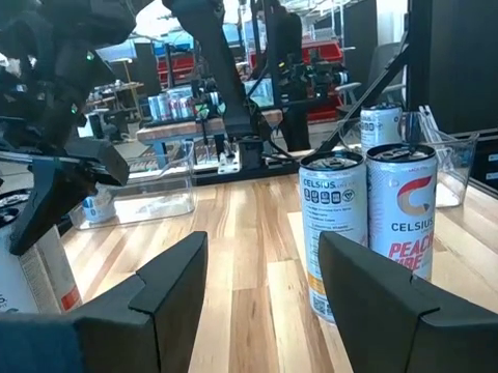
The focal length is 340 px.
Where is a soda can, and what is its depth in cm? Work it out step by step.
Position in the image: (379, 117)
Opposite edges: (360, 129), (400, 128)
Span in the image = √((400 - 360)² + (129 - 128)²) = 40 px
True span ≈ 5.4 cm
Distance from the camera = focal length · true span / span in the image = 340 · 5.4 / 40 = 45.9 cm
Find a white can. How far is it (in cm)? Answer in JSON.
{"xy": [5, 284], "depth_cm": 26.3}
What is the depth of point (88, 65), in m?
0.32
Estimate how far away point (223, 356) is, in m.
0.30
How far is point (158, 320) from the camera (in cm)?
6.0
